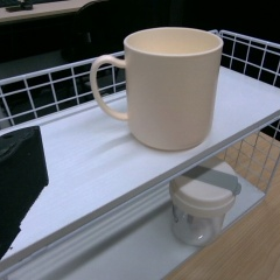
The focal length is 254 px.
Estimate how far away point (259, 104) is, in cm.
30.4
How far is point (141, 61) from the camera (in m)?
0.192
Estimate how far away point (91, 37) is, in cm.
194.2
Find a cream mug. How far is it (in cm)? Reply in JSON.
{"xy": [170, 88], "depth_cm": 19.5}
